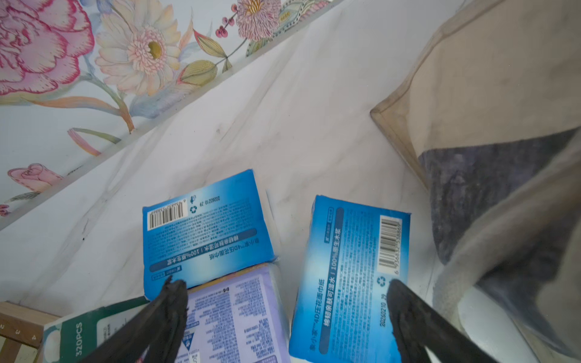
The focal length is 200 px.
* **the blue tissue pack @ (x=206, y=236) L-R distance from jaws:** 0.081 meters to the left
* **axial distance tip to the blue tissue pack @ (x=206, y=236):** 0.094 meters
